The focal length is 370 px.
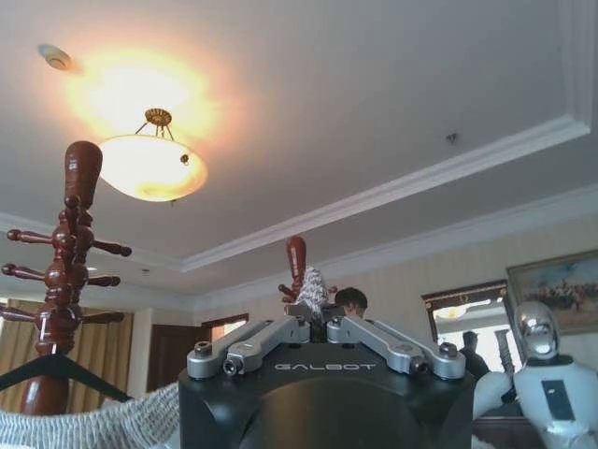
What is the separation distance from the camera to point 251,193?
9.775ft

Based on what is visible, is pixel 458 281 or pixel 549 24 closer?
pixel 549 24

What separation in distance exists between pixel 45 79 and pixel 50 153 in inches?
27.07

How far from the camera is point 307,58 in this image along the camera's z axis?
178.2cm

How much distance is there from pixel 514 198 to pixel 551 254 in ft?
1.830

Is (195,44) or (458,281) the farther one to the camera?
(458,281)

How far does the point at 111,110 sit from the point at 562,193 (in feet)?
11.354

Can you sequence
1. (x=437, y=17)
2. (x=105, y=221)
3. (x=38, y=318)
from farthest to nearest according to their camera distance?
(x=105, y=221)
(x=437, y=17)
(x=38, y=318)

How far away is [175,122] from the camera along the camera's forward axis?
214.1 cm

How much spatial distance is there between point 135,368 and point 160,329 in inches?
23.08

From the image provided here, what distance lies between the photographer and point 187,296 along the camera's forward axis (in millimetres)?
5511

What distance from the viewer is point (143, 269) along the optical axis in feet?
13.962

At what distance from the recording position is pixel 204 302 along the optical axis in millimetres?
5549

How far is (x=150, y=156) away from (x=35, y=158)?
3.829ft

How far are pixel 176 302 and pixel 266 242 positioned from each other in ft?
7.911

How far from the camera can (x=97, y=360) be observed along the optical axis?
4.744 m

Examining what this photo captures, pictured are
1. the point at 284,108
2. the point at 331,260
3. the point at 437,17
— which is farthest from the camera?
the point at 331,260

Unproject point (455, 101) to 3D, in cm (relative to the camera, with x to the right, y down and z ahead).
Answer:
(94.1, -73.6, 212.9)

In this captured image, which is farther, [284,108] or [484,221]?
[484,221]

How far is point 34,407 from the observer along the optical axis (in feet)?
2.290

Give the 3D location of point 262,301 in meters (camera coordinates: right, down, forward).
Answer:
(-0.432, 0.984, 4.844)

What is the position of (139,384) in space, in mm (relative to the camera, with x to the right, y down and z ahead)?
(-1989, 2023, 4659)

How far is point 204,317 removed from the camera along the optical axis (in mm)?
5454
